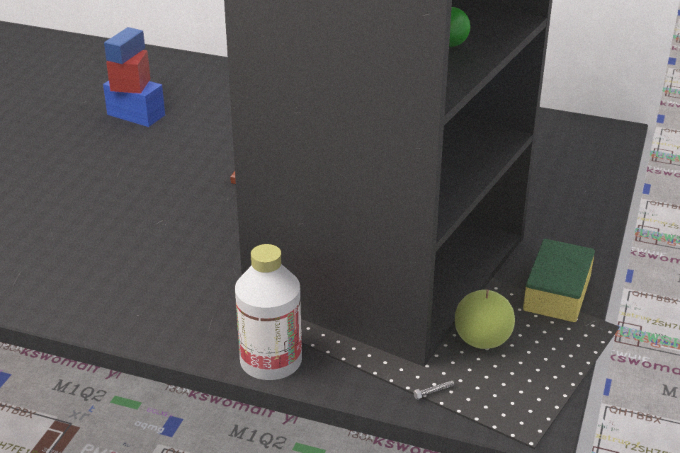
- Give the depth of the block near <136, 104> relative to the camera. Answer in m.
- 1.55 m
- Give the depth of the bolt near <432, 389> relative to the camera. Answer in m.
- 1.10 m
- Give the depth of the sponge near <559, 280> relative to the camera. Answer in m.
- 1.20 m
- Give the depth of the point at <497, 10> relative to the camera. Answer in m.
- 1.17 m
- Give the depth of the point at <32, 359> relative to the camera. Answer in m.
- 2.26 m
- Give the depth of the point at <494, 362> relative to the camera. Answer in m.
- 1.15 m
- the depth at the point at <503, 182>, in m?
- 1.29 m
